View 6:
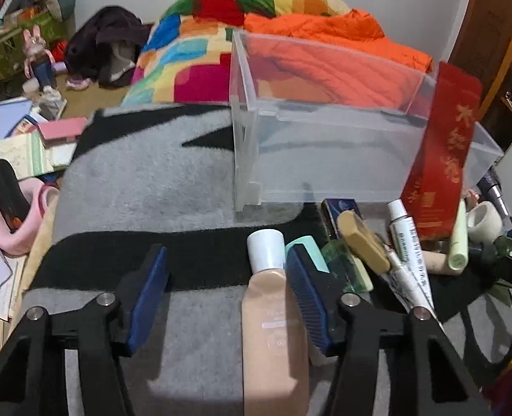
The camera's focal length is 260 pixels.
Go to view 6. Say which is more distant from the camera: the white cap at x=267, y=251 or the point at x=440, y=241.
The point at x=440, y=241.
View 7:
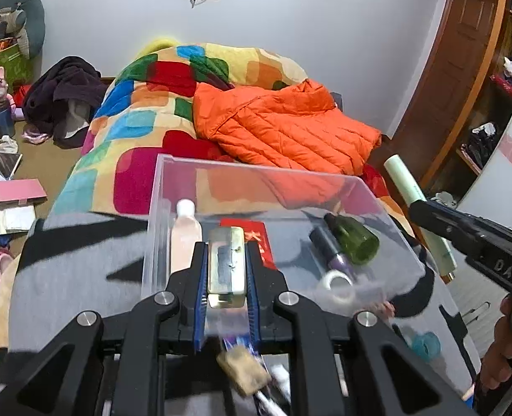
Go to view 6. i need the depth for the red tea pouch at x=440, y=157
Approximately 13.4 centimetres.
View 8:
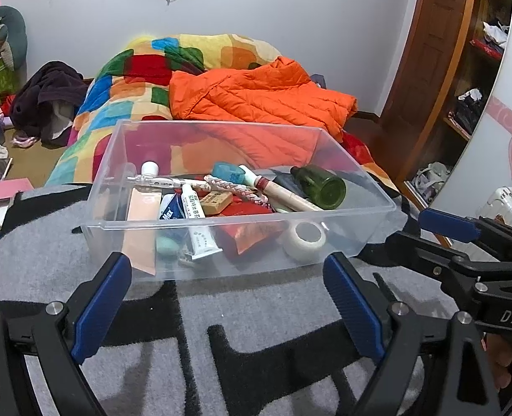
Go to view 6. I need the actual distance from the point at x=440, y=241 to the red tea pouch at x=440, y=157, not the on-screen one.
Approximately 6.8 centimetres.
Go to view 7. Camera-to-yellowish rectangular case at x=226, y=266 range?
Approximately 11.1 centimetres.
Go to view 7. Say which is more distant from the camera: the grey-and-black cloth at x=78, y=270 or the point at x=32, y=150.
The point at x=32, y=150.
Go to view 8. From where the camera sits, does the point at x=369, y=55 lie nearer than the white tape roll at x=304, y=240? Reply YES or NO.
NO.
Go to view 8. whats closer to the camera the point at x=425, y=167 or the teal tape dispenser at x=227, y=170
The teal tape dispenser at x=227, y=170.
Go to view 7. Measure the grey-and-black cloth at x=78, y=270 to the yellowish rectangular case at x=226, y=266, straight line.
Approximately 17.6 centimetres.
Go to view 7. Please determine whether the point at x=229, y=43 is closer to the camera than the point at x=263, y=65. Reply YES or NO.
NO.
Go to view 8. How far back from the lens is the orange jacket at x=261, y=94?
Approximately 58.5 centimetres.
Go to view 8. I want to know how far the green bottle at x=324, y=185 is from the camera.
Approximately 26.6 centimetres.
